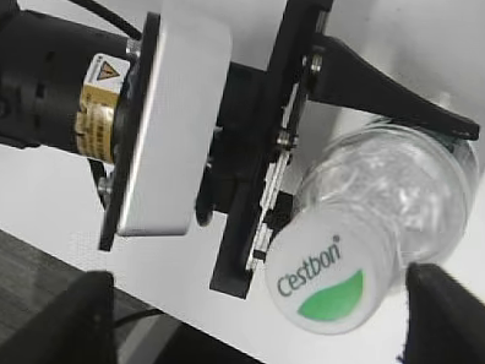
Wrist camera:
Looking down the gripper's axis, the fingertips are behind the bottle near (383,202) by 7.3 cm.
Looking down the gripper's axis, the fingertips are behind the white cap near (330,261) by 3.2 cm.
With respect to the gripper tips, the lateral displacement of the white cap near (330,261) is 1.8 cm right.
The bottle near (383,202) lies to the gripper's right.
